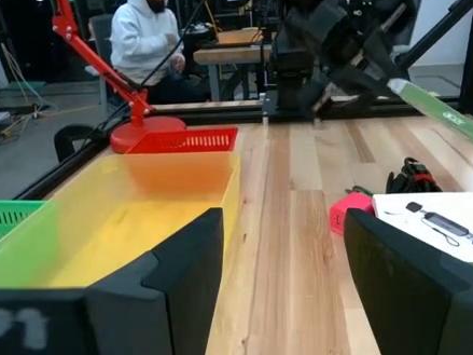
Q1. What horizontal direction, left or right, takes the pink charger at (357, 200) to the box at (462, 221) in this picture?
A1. right

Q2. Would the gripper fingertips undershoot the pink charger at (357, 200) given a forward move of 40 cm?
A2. no

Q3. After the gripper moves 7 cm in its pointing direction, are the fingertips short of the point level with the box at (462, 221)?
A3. yes

